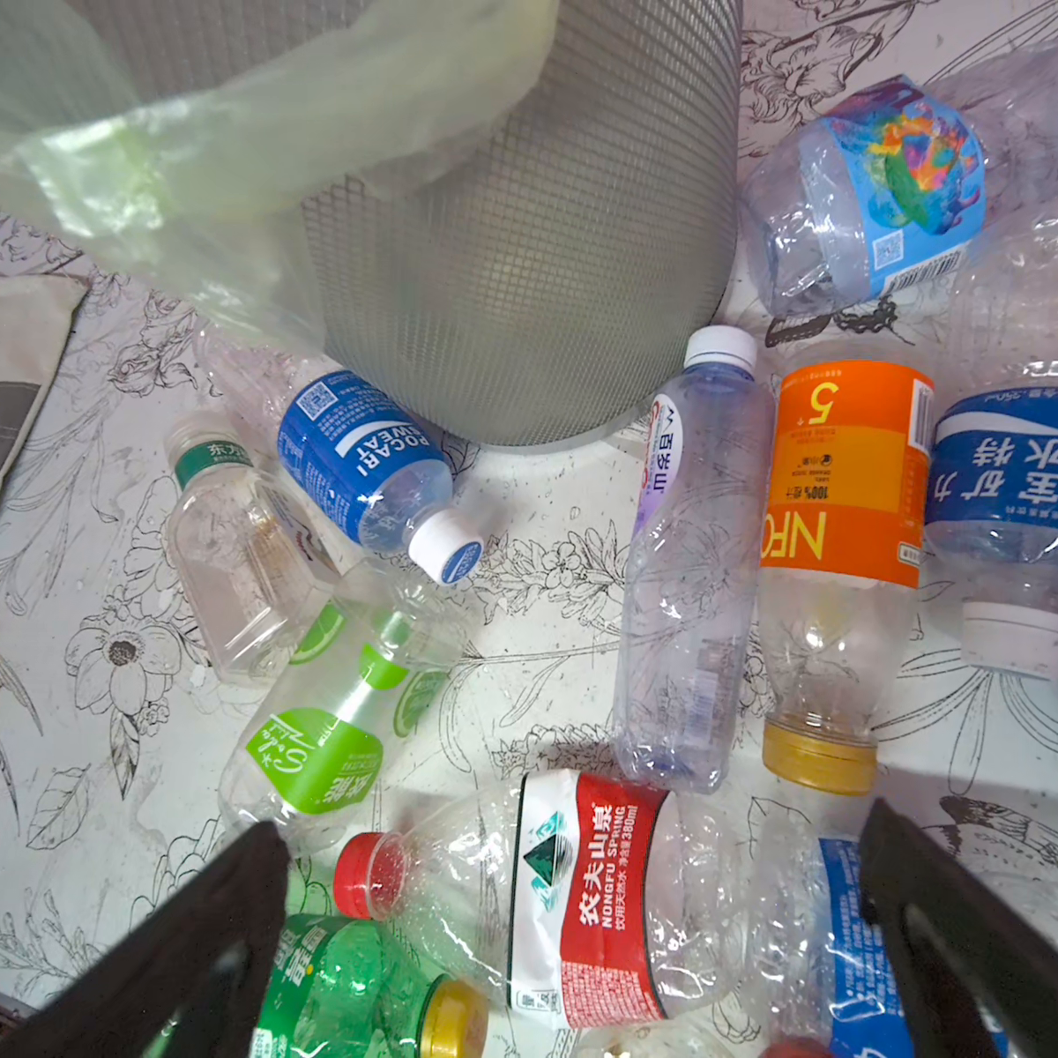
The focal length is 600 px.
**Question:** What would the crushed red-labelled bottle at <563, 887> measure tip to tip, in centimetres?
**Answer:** 17.2 cm

